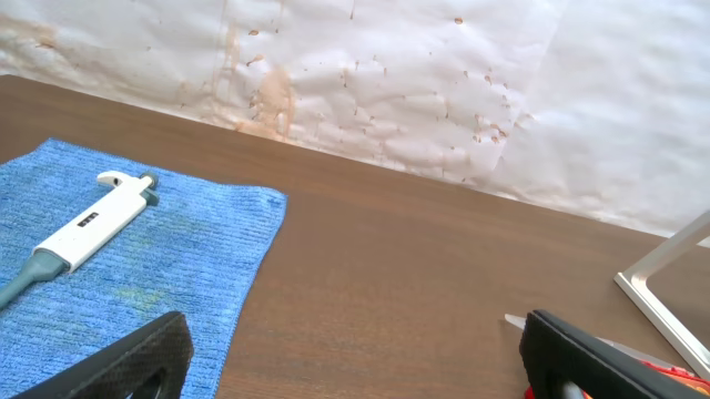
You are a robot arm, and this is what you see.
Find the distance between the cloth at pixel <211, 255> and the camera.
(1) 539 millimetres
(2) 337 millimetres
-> 2
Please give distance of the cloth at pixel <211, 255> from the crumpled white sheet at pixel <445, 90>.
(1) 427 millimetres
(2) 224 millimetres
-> 1
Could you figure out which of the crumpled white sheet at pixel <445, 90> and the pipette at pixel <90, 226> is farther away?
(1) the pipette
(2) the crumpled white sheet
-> 2
